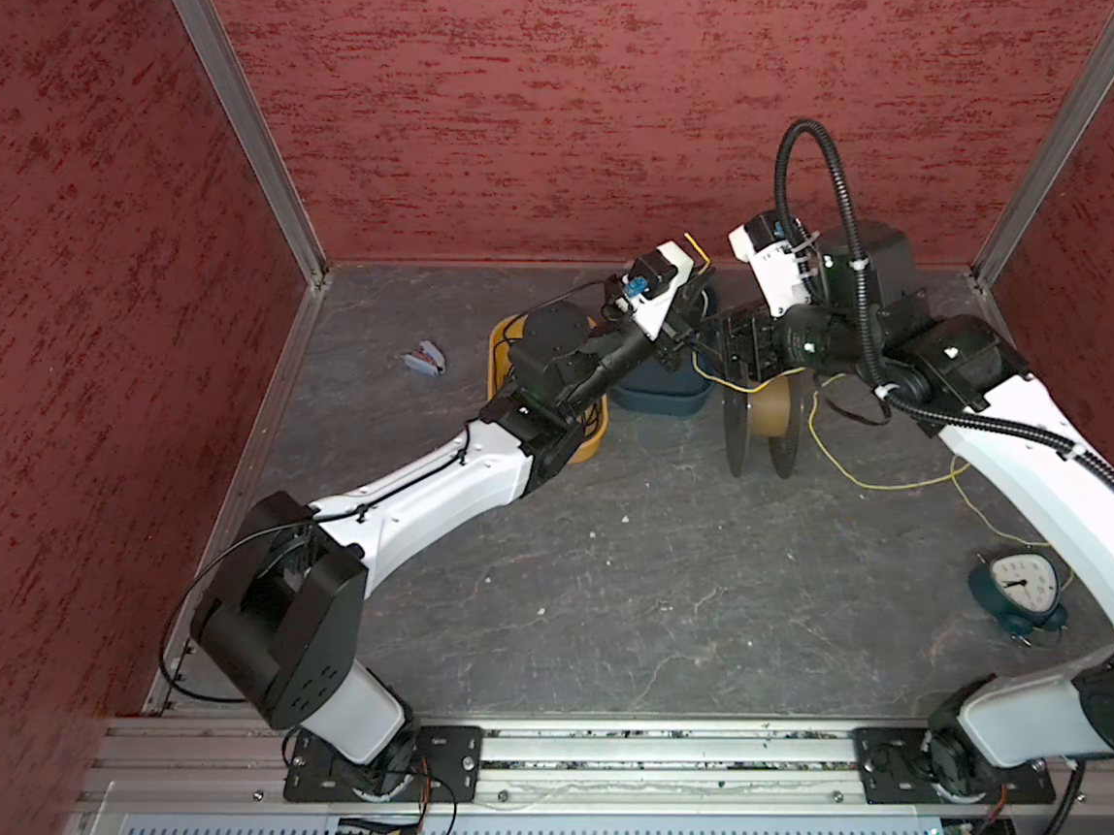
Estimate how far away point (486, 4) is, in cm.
90.2
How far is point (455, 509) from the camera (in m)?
0.546
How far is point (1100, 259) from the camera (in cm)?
98.5
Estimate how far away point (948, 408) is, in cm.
49.3
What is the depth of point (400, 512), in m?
0.500
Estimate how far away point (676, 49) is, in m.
0.948
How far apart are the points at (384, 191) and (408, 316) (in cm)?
20.9
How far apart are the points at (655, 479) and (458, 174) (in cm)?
56.9
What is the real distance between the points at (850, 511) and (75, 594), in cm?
90.9
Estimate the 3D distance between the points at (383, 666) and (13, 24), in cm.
76.5
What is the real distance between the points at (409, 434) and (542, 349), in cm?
53.1
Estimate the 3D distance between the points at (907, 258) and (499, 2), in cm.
64.1
